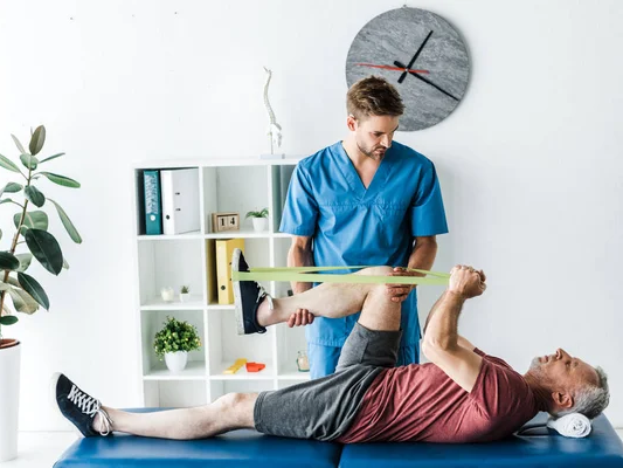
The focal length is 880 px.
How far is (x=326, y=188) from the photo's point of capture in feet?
9.40

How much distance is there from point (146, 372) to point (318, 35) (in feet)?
5.18

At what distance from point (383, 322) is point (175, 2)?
6.11ft

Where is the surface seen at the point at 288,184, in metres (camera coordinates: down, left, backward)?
(-0.21, 0.10, -3.65)

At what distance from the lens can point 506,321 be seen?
12.2 ft

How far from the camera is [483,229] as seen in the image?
3.68 meters

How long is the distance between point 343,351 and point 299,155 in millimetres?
1310

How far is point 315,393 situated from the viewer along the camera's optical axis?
2420mm

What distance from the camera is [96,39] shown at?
12.3ft

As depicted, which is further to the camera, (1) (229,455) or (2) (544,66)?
(2) (544,66)

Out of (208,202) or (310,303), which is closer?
(310,303)

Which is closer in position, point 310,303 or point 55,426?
point 310,303

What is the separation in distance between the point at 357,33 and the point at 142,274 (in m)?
1.34

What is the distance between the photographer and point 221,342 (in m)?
3.91

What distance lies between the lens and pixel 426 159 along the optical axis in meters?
2.93

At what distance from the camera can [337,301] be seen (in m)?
2.60

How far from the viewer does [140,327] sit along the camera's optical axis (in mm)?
3650

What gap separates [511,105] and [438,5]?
1.66ft

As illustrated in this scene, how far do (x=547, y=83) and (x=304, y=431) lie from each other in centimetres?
192

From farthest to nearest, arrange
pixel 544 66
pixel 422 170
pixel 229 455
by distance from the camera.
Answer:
pixel 544 66, pixel 422 170, pixel 229 455

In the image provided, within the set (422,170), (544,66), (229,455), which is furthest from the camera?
(544,66)

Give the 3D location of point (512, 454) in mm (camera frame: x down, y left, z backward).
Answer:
(555, -507, -2221)

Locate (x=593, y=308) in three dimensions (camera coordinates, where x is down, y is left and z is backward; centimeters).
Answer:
(31, -118, -369)
